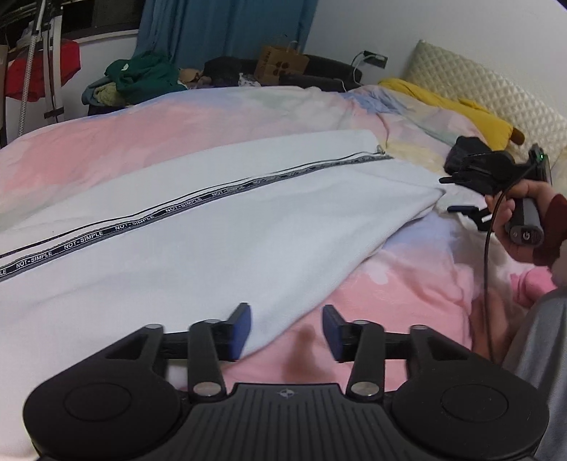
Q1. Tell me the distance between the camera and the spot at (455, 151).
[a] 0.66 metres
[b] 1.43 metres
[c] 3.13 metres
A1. a

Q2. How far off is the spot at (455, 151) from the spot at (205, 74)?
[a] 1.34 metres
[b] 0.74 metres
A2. a

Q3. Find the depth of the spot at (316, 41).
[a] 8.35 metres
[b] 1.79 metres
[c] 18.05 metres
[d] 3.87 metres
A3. b

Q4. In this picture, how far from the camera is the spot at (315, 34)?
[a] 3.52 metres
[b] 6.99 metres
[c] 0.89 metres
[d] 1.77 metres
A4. d

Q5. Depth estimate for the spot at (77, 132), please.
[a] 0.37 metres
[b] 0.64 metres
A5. a

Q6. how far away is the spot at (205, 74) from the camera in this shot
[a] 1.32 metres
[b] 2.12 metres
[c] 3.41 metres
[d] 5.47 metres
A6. a

